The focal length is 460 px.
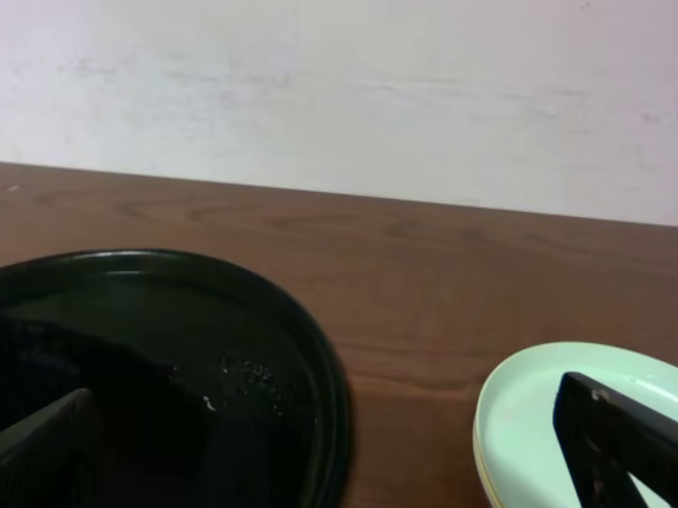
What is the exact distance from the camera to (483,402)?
0.291 m

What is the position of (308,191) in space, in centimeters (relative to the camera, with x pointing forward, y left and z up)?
(62.7, 4.2, 8.6)

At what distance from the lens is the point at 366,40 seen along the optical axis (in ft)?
1.743

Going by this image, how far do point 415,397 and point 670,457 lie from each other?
267 mm

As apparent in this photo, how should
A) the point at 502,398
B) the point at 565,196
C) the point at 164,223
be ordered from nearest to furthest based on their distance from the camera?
1. the point at 502,398
2. the point at 164,223
3. the point at 565,196

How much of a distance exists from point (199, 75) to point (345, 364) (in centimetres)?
41.6

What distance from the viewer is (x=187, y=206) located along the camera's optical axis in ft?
1.839

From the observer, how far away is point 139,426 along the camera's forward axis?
28.0cm

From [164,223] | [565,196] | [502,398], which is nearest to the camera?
[502,398]

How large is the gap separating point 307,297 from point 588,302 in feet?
0.876

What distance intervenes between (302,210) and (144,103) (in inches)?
10.05

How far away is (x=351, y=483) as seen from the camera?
26.4 centimetres

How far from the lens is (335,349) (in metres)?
0.361

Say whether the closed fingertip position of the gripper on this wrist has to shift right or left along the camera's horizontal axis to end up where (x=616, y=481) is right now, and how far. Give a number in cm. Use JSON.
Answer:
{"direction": "right", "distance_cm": 5.5}

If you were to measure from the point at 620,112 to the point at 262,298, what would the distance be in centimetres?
47.5

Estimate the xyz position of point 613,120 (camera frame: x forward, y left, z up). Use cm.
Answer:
(55.7, -32.5, 15.8)

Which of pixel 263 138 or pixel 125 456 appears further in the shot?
pixel 263 138

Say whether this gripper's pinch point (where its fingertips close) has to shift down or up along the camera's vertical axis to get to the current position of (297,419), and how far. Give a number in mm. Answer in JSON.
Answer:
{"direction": "down", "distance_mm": 73}

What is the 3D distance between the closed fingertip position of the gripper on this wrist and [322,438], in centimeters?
19.8

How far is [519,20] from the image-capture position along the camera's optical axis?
513mm

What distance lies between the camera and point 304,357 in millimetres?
337

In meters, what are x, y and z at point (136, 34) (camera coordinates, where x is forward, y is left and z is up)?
(0.547, 0.250, 0.270)

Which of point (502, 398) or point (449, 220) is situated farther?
point (449, 220)

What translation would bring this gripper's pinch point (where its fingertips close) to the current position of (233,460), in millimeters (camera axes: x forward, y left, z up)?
(172, 57, -87)

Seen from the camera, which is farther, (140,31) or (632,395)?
(140,31)

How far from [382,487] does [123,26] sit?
0.576 meters

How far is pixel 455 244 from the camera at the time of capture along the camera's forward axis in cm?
52.6
